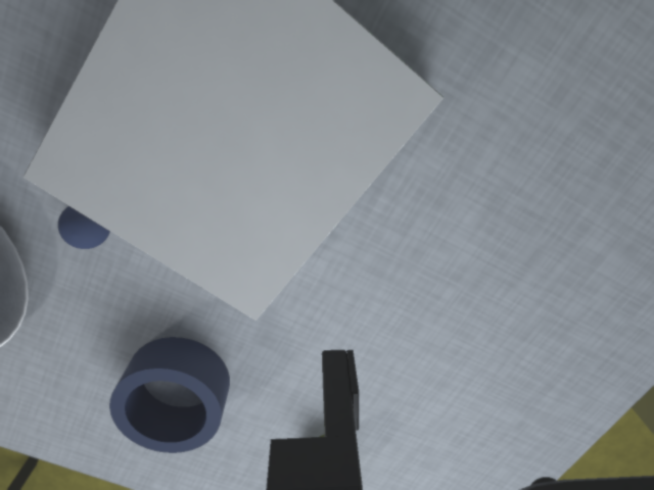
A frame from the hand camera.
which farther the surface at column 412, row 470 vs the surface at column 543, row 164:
The surface at column 412, row 470.
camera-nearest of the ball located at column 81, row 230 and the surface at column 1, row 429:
The ball located at column 81, row 230.
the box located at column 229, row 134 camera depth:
33.7 cm.
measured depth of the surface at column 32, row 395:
49.5 cm.
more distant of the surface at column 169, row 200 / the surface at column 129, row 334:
The surface at column 129, row 334.
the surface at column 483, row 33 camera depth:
35.9 cm.
